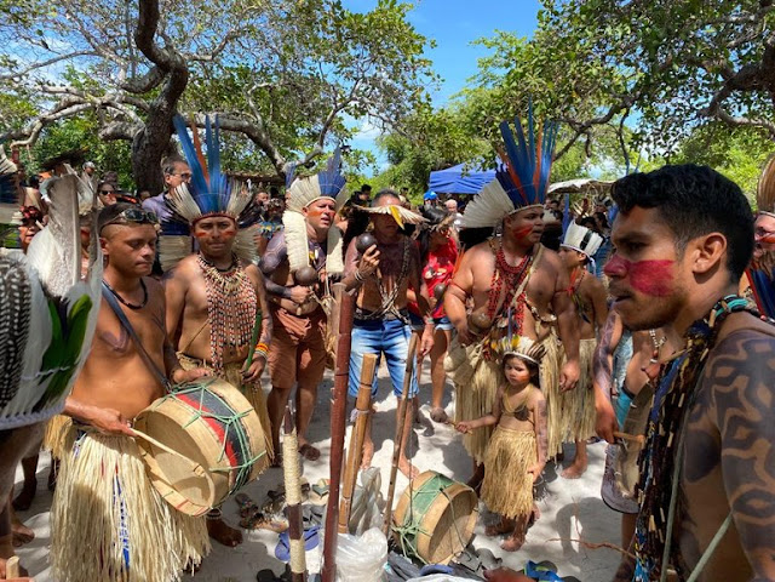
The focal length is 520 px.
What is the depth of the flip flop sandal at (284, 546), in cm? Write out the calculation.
Opposite edges: (274, 553), (320, 529)
Real size ≈ 32.5 cm
Size in the image = √((320 − 274)² + (553 − 529)²) = 52 px
Depth = focal length × real size / size in the image = 520 × 32.5 / 52 = 325.0 cm
